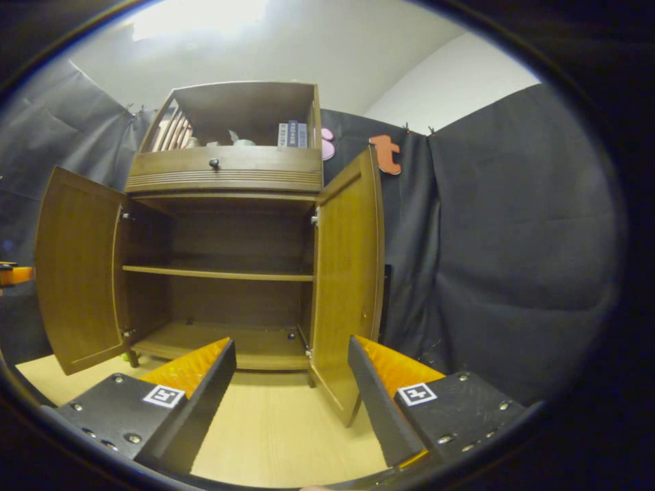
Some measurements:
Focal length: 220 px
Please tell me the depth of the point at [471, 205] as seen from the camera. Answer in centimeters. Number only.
91.9
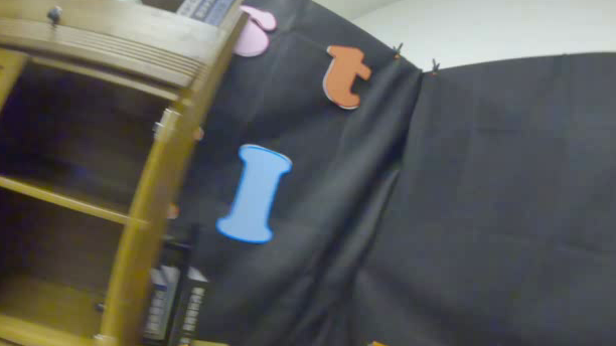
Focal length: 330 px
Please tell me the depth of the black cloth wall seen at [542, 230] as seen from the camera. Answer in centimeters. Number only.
66.4
